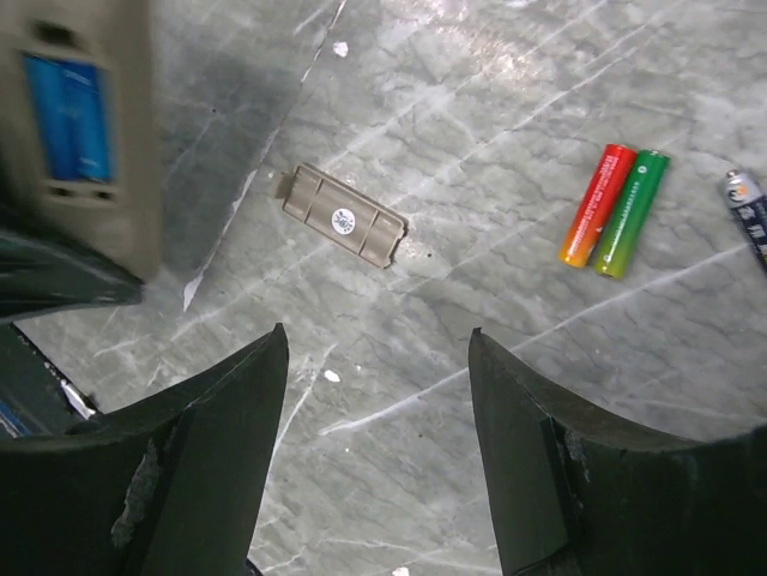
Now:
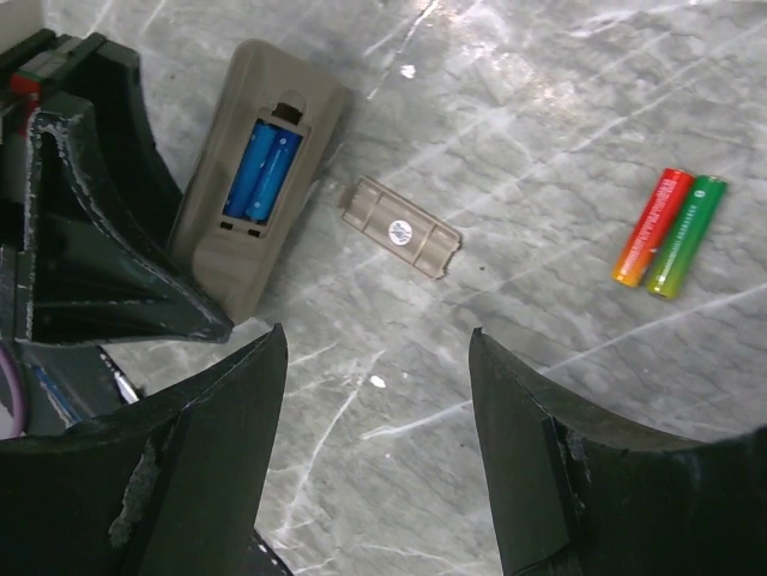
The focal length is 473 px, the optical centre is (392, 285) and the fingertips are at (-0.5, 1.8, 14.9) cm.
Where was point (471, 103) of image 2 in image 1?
[408, 82]
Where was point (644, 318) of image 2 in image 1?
[593, 299]
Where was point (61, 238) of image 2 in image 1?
out of view
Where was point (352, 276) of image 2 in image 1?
[298, 269]
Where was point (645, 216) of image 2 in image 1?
[589, 194]
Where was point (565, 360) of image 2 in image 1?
[517, 345]
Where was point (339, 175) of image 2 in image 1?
[277, 163]
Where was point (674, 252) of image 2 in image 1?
[619, 230]
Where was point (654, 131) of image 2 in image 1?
[596, 105]
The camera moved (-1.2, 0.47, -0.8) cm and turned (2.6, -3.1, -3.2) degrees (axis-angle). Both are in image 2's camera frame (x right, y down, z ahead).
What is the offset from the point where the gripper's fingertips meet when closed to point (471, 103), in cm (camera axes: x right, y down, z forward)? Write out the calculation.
Same point in image 1: (408, 82)
Lens distortion: small
Without the rotation = (408, 82) rotated by (-2.6, 3.1, 3.2) degrees = (444, 108)
Parallax in x = 444 − 471 = -27 px
Pixels from centre = 444 − 392 = 52 px
Depth = (focal length × move right − pixels from centre × move ahead) / parallax = (473 × (-1.2) − 52 × (-0.8)) / (-27) = (-567.6 − (-41.6)) / (-27) = -526 / (-27) = 19.5 cm
Right of the camera = (x − centre x) × depth / focal length = (471 − 392) × 19.5 / 473 = 3.3 cm
Down from the camera = (y − centre y) × depth / focal length = (103 − 285) × 19.5 / 473 = -7.5 cm
Offset = (right, down, depth) − fingertips = (3.3, -7.5, 19.5) − (-0.5, 1.8, 14.9) = (3.8, -9.3, 4.6) cm
Between the fingers? no
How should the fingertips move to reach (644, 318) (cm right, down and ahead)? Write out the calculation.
Same point in image 1: (593, 299)
Lens distortion: small
Without the rotation = (593, 299) rotated by (-2.6, 3.1, 3.2) degrees = (623, 333)
Parallax in x = 623 − 644 = -21 px
Pixels from centre = 623 − 392 = 231 px
Depth = (focal length × move right − pixels from centre × move ahead) / parallax = (473 × (-1.2) − 231 × (-0.8)) / (-21) = (-567.6 − (-184.8)) / (-21) = -382.8 / (-21) = 18.2 cm
Right of the camera = (x − centre x) × depth / focal length = (644 − 392) × 18.2 / 473 = 9.7 cm
Down from the camera = (y − centre y) × depth / focal length = (318 − 285) × 18.2 / 473 = 1.3 cm
Offset = (right, down, depth) − fingertips = (9.7, 1.3, 18.2) − (-0.5, 1.8, 14.9) = (10.2, -0.5, 3.3) cm
Between the fingers? no
